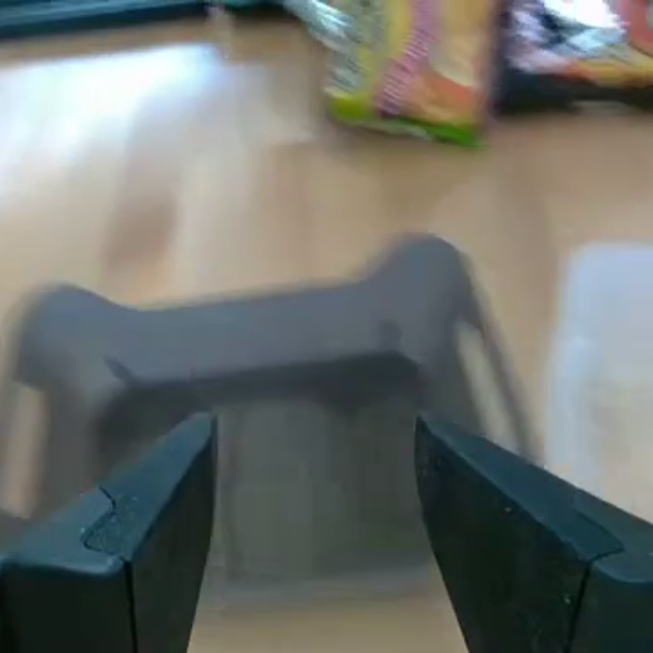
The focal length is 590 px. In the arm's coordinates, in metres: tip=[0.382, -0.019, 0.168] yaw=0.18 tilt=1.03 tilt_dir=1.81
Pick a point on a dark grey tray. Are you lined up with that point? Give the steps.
Dark grey tray: pixel (238, 363)
Spot straight below the gripper: (329, 640)
Error right in the image ≈ -0.039 m
Error up in the image ≈ 0.133 m
Image right, in the arm's axes = (cos(yaw), sin(yaw)) = (cos(0.18), sin(0.18)) = (0.984, 0.179)
Image up, in the arm's axes = (-sin(yaw), cos(yaw)) = (-0.179, 0.984)
Move = error right × image right + error up × image up = -0.039 × (0.984, 0.179) + 0.133 × (-0.179, 0.984) = (-0.062, 0.124) m
Target = tip + move = (0.382, -0.019) + (-0.062, 0.124) = (0.320, 0.105) m
Length of the move = √((-0.062)² + 0.124²) = 0.139 m
Lined up (within 0.02 m)? 0.139 ≥ 0.02, so no
